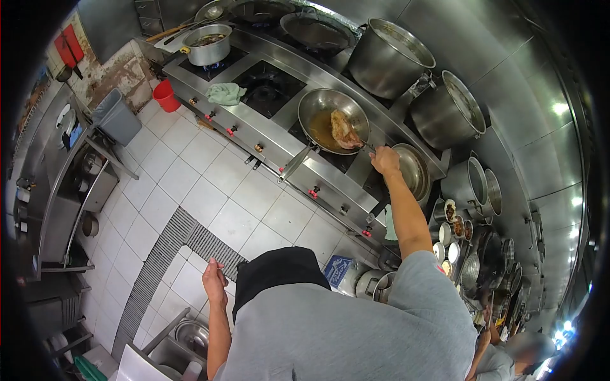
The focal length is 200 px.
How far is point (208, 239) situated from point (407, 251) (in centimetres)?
138.1

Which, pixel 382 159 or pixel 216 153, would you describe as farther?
pixel 216 153

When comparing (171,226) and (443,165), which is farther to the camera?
(171,226)

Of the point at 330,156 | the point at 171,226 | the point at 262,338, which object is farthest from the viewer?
the point at 171,226

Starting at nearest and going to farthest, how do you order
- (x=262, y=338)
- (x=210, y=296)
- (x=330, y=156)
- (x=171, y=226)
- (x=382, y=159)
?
(x=262, y=338) < (x=210, y=296) < (x=382, y=159) < (x=330, y=156) < (x=171, y=226)

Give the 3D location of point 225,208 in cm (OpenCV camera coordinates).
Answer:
(-59.9, 6.8, 140.7)

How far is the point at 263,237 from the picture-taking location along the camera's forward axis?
145.2 cm

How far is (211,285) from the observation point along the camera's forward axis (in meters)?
0.444

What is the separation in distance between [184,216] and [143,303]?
92.2 centimetres

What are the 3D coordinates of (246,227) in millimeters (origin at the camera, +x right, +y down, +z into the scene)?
(-441, 215, 1430)

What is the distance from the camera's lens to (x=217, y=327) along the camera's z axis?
38.2 centimetres

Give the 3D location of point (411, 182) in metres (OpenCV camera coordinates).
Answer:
(0.536, -0.082, 0.874)

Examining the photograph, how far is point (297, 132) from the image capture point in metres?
0.803

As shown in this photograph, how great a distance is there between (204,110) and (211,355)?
1109mm

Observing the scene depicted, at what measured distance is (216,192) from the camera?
1.407 m

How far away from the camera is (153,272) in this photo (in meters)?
1.156

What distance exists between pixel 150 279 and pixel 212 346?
1320 mm

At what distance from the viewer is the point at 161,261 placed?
1.201 m

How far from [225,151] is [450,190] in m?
1.593

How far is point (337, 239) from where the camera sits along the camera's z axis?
155.7cm

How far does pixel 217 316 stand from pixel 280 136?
2.357 feet

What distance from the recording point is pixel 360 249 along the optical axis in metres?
1.611
